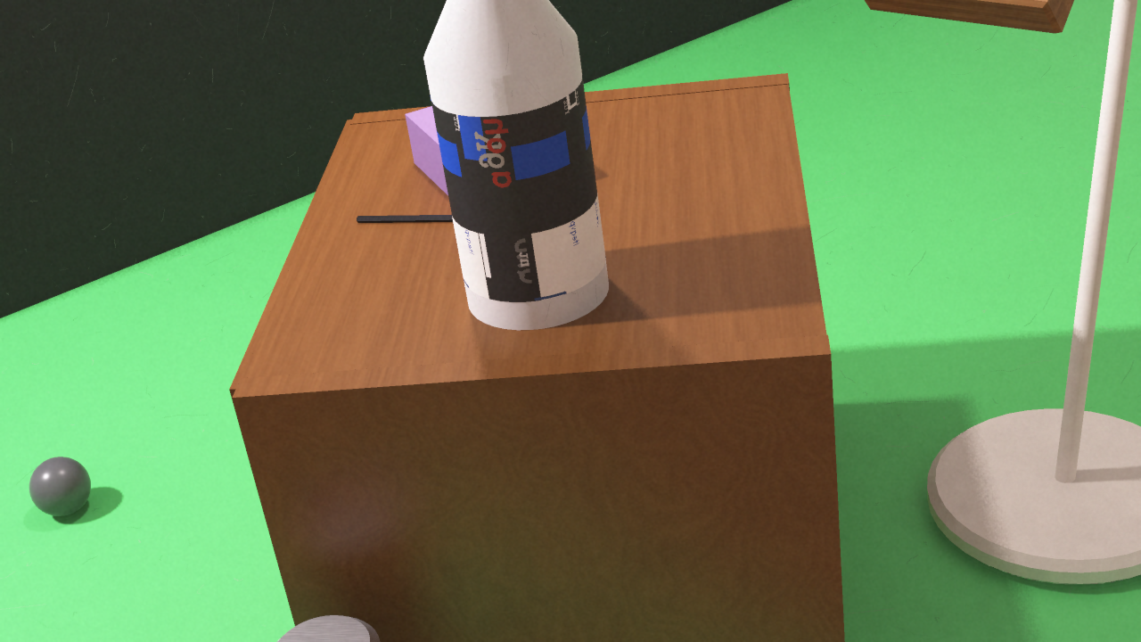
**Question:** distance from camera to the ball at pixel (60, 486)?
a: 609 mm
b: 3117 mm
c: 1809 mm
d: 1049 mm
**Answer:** d

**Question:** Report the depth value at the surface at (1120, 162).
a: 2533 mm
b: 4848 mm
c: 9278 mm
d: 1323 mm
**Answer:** d

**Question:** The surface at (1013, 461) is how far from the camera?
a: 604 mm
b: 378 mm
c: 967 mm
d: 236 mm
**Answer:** c

